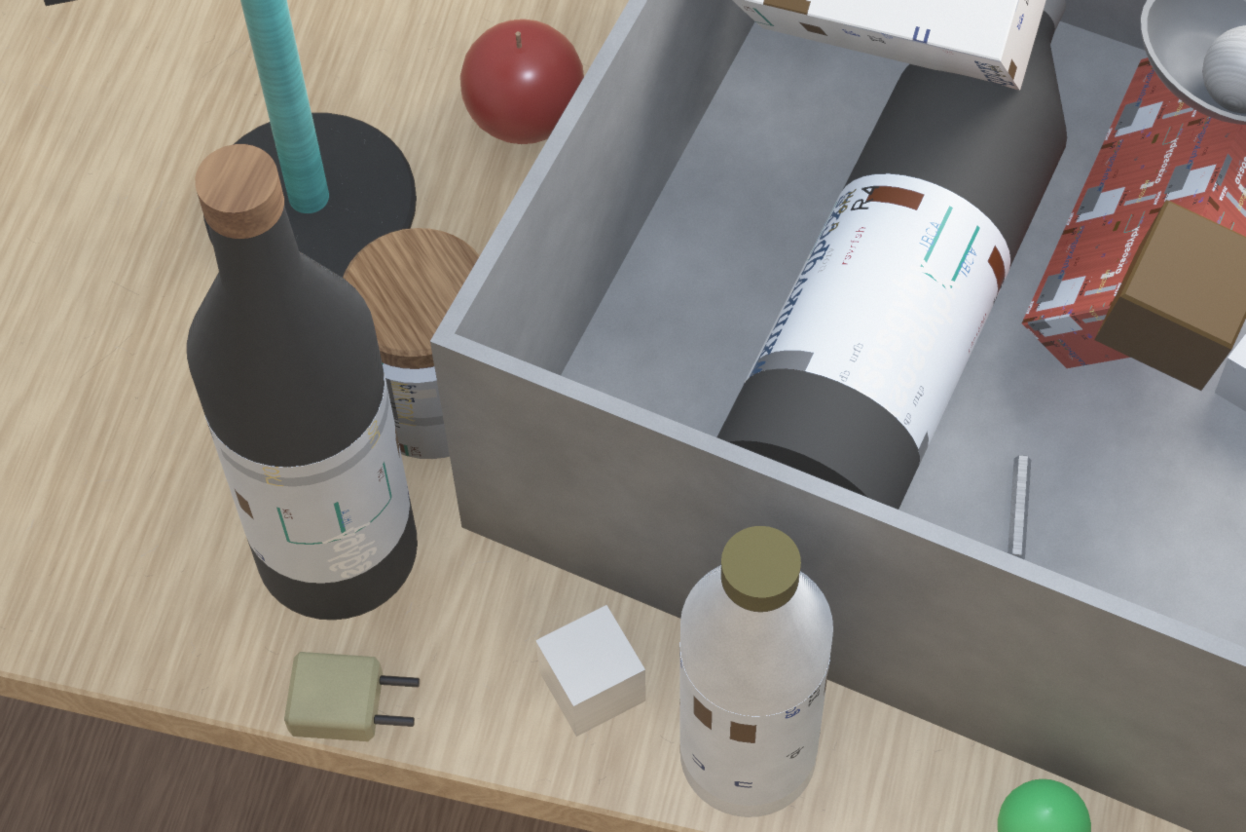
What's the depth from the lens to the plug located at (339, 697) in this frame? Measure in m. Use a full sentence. The plug located at (339, 697) appears at a camera distance of 1.100 meters.
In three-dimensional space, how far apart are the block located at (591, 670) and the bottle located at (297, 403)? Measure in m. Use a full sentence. The actual distance between the block located at (591, 670) and the bottle located at (297, 403) is close to 0.199 meters.
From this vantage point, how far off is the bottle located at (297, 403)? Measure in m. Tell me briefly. The depth of the bottle located at (297, 403) is 0.972 meters.
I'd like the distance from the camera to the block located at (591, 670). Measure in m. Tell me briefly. The block located at (591, 670) sits 1.086 meters from the camera.
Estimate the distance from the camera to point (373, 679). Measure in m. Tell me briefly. The z-distance from the camera to point (373, 679) is 1.105 meters.
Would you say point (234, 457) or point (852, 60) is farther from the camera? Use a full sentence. Of the pair point (234, 457) and point (852, 60), the one farther out is point (852, 60).
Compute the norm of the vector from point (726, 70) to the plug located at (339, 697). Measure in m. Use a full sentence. The vector from point (726, 70) to the plug located at (339, 697) has a length of 0.396 meters.
